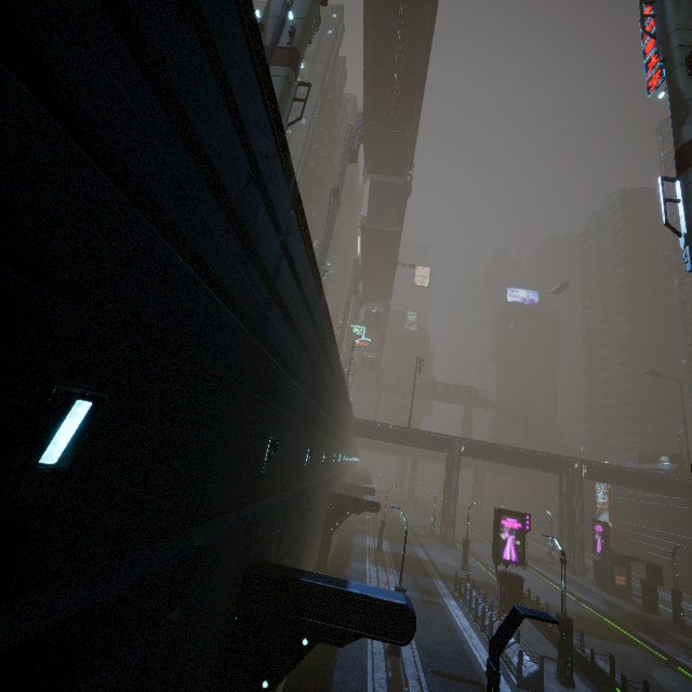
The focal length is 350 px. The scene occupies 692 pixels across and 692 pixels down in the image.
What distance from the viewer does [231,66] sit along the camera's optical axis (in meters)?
3.89

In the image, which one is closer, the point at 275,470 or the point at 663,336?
the point at 275,470

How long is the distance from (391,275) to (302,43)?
4738cm

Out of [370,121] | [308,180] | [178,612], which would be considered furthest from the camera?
[308,180]

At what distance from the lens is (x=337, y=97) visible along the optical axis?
48.2 m

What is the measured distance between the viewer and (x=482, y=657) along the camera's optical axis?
15797mm

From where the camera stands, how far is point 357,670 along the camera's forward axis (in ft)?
42.7

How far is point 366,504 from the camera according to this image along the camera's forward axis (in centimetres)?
2388

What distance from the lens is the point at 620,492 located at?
5034 cm

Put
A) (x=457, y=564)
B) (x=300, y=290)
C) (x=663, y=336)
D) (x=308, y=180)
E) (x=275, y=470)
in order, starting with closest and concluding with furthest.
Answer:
1. (x=300, y=290)
2. (x=275, y=470)
3. (x=457, y=564)
4. (x=308, y=180)
5. (x=663, y=336)

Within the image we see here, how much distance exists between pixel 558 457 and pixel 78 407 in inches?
2013

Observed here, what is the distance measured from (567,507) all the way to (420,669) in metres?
36.5

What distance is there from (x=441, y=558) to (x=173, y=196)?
38.5m

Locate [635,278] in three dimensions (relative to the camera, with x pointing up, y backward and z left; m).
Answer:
(15.25, -78.06, -65.26)

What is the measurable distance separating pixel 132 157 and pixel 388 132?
133 feet

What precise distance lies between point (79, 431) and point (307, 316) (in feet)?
22.5

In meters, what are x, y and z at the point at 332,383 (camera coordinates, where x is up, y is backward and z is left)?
(-1.80, -16.69, 0.65)

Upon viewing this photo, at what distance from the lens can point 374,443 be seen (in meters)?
75.8

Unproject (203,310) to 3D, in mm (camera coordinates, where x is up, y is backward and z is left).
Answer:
(417, -4109, 1689)

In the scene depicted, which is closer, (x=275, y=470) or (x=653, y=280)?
(x=275, y=470)

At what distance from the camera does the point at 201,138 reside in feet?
11.6

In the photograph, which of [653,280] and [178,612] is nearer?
[178,612]

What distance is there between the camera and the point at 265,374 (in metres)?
6.69
